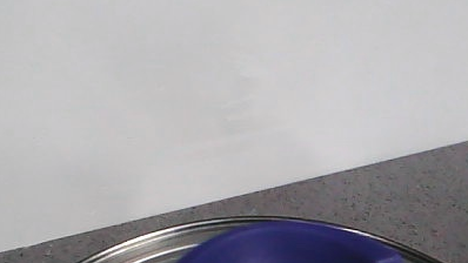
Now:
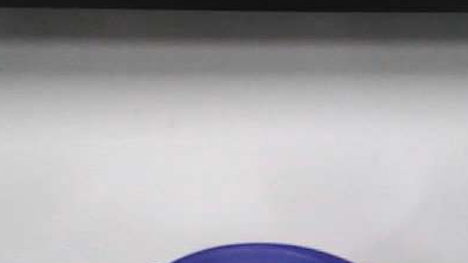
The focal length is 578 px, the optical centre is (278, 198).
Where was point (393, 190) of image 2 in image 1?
out of view
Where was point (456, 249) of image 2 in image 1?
[154, 49]
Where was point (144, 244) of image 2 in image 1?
out of view
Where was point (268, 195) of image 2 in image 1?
out of view
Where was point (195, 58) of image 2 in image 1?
out of view
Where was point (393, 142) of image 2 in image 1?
out of view
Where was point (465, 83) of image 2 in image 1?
out of view
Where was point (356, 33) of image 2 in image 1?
out of view
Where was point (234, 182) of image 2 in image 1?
out of view
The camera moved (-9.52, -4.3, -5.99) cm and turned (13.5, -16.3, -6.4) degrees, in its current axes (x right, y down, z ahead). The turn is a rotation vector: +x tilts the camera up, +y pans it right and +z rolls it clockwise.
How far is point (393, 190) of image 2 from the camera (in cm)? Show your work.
Match in image 1: out of view, so can't triangulate
Estimated depth: about 38.9 cm
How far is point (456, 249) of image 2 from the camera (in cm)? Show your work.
Match in image 1: (154, 49)
Lens distortion: small
Without the rotation = (154, 49) rotated by (-13.5, 16.3, 6.4) degrees = (331, 187)
Shift in x = 331 - 456 = -125 px
Pixels from centre = 331 - 278 = 53 px
Depth = (focal length * move right - pixels from centre * move ahead) / shift = (578 * (-9.52) - 53 * (-5.99)) / (-125) = (-5502.56 - (-317.47)) / (-125) = -5185.09 / (-125) = 41.5 cm
